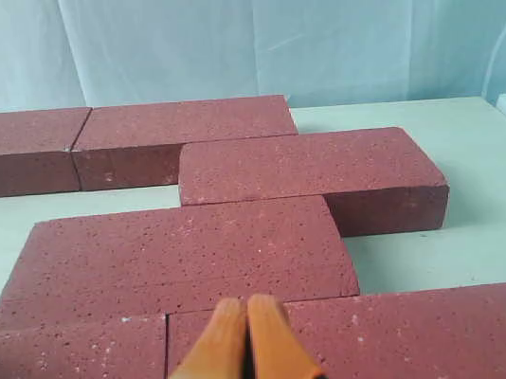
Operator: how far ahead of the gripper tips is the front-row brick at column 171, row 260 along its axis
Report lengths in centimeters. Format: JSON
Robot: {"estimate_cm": 20.0}
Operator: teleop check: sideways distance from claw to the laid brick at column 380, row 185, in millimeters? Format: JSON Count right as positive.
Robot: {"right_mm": 115}
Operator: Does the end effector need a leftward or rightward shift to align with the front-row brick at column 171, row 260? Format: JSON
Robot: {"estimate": "left"}
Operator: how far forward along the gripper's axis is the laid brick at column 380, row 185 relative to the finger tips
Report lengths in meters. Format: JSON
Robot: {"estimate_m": 0.284}
